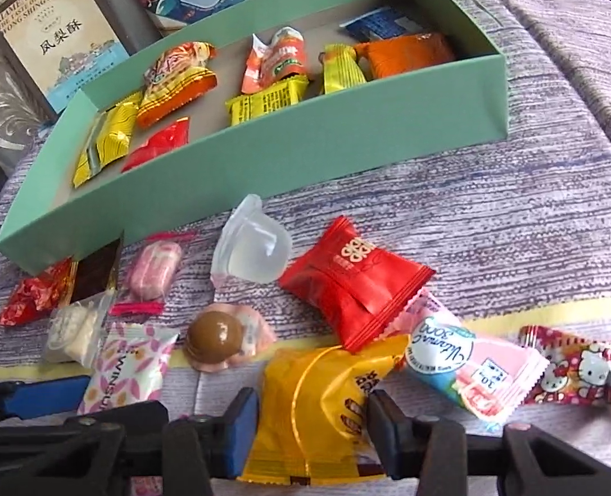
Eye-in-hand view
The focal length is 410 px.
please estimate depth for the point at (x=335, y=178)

Roughly 0.250 m.

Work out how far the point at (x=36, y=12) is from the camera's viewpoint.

Roughly 0.453 m.

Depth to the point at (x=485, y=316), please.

Roughly 0.168 m.

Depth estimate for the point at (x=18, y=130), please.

Roughly 0.574 m.

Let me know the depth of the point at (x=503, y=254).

Roughly 0.183 m.

